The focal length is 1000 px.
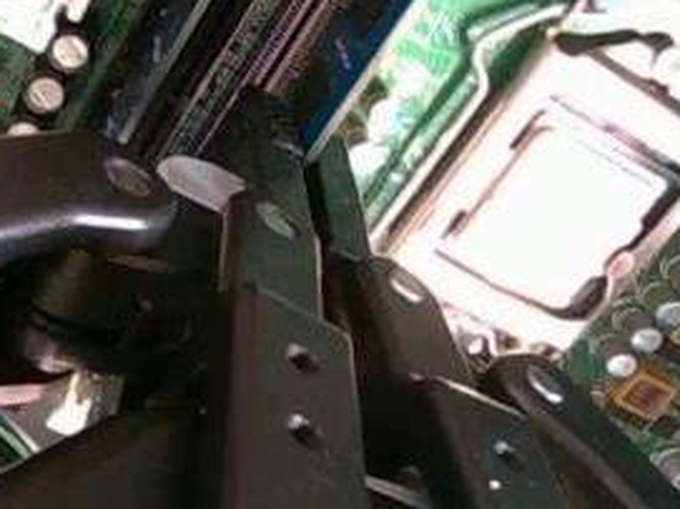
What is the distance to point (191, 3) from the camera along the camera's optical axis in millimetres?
151

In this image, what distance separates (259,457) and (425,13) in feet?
0.366

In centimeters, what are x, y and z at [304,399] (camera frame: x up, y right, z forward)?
(-1.3, -0.3, 9.2)

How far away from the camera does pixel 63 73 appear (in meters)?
0.161

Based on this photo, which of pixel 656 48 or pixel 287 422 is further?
pixel 656 48

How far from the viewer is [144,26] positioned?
15.9 cm

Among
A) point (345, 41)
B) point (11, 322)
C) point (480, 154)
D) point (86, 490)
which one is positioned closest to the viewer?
point (86, 490)

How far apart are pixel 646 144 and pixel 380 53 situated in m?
0.061

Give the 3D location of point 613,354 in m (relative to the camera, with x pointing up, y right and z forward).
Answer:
(-0.021, 0.056, 0.215)

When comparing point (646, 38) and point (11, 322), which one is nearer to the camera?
point (11, 322)

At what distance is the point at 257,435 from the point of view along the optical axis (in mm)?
84

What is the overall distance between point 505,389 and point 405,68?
0.075m

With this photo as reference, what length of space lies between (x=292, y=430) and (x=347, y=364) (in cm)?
1.4

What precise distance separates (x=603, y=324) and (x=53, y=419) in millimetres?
113

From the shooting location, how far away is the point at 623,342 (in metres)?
0.214

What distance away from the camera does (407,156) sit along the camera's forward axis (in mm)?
188

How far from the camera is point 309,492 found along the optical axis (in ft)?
0.266

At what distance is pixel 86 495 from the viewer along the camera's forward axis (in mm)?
78

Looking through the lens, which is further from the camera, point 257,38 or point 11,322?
point 257,38

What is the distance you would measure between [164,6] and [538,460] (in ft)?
0.311

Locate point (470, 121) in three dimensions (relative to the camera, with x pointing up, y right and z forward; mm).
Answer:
(24, 23, 185)

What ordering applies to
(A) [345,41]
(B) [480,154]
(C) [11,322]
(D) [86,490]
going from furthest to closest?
(B) [480,154]
(A) [345,41]
(C) [11,322]
(D) [86,490]

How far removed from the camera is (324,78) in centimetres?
16.6
